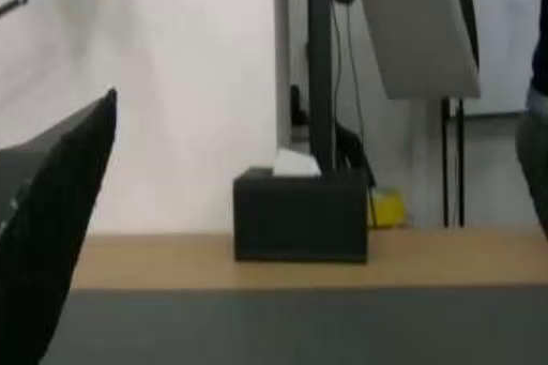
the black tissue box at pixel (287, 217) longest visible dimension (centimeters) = 19.6
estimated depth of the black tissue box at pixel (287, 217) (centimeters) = 77.0
